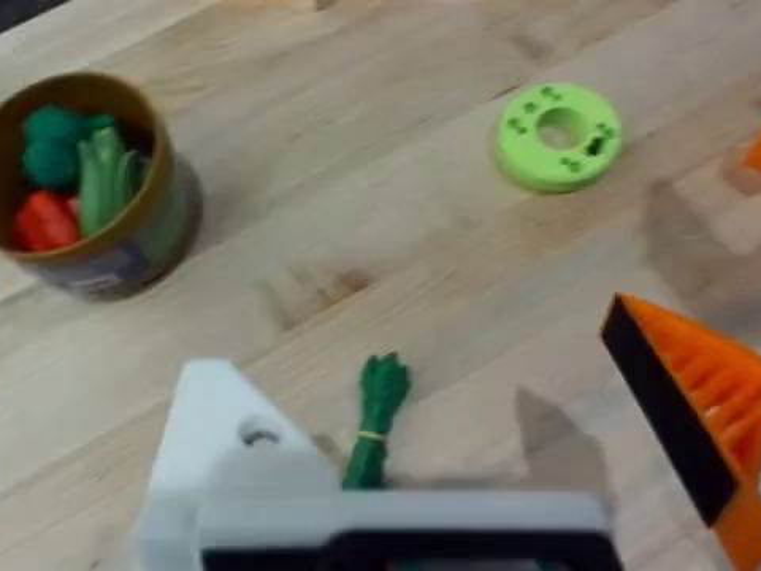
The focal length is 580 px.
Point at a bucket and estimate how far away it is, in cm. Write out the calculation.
Pixel: (126, 256)
Edges: (30, 270), (142, 95)
Apparent size = √((142 − 30)² + (270 − 95)²) = 208 px
Real size ≈ 13.6 cm
Depth = focal length × real size ÷ apparent size = 580 × 13.6 ÷ 208 = 37.9 cm
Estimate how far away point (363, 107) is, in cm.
48.0
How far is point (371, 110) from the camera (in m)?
0.478
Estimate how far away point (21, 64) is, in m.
0.538
